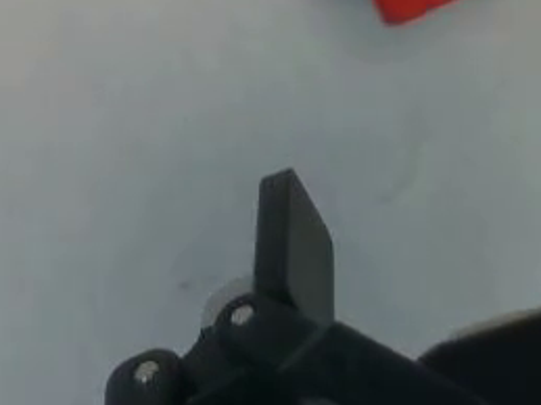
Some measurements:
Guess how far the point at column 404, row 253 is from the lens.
Estimated at 40.5 cm.
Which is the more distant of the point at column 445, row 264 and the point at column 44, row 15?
My answer is the point at column 445, row 264.
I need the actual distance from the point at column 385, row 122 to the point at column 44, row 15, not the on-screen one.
Straight line: 10.1 cm.
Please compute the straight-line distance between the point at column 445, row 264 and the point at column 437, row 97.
~6.2 cm
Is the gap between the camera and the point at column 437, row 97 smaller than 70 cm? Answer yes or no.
yes
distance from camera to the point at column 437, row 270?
That's 41.0 cm.
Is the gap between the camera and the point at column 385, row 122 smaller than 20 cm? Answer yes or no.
no
